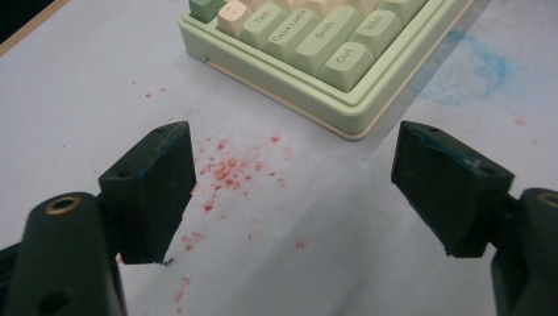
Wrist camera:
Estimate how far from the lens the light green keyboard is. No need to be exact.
About 13 cm.
